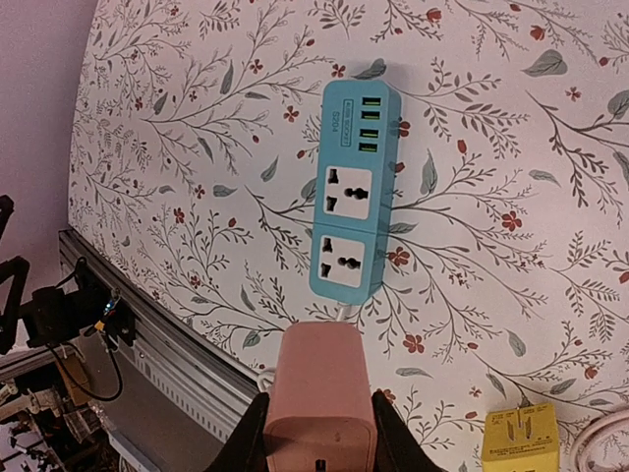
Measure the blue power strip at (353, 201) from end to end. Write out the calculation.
Physical size ≈ 15.6 cm
Endpoints: (345, 302), (364, 82)
Size in the image = √((364 - 345)² + (302 - 82)²) = 221 px
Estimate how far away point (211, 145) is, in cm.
31.9
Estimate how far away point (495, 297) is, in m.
0.219
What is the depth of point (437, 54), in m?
0.207
